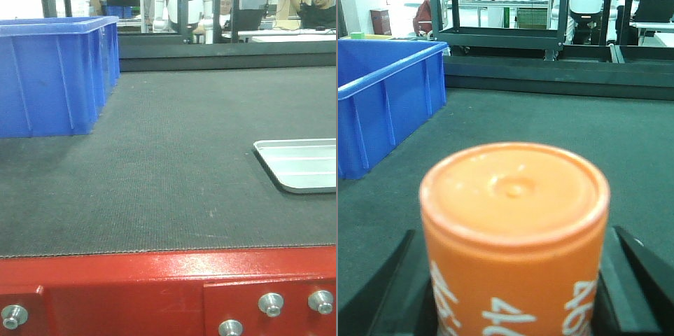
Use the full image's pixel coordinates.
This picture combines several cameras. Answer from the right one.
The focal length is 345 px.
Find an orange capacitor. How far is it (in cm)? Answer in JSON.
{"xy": [514, 231], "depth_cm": 7.1}
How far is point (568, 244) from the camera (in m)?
0.070
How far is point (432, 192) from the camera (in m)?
0.083
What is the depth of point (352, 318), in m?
0.071
